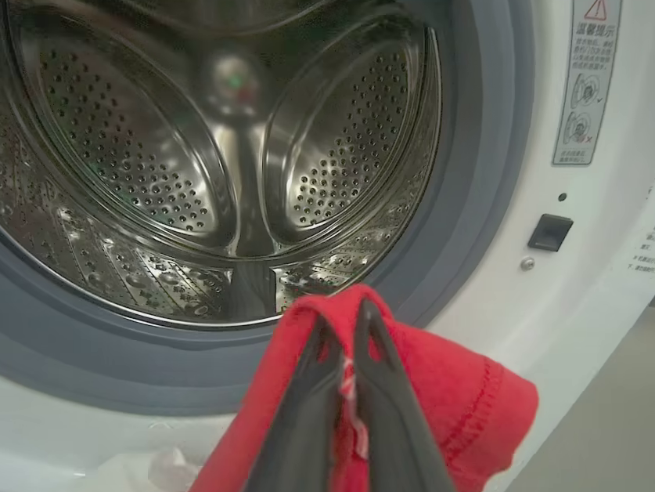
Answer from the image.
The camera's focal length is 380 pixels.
[request] So how far is pixel <350, 34> from pixel <572, 272>? Report lengths in centimeters. Roughly is fine.
[reply] 36
[request] Estimate the distance that separates pixel <595, 301> and pixel <65, 298>. Report lengths in centimeters. Roughly is fine.
[reply] 33
[request] Could you estimate how far pixel <595, 301> is from the camera? Report lengths in centimeters. Roughly is fine.
[reply] 21
[request] Does pixel <65, 298> appear deeper in the image than pixel <350, 34>? (Y/N)
[reply] N
[request] How far does the camera sit from pixel <311, 200>? Report lengths in centimeters. Roughly is fine.
[reply] 53
[request] Depth difference? pixel <337, 229> vs. pixel <568, 237>. Report lengths in centimeters. Roughly is fine.
[reply] 32
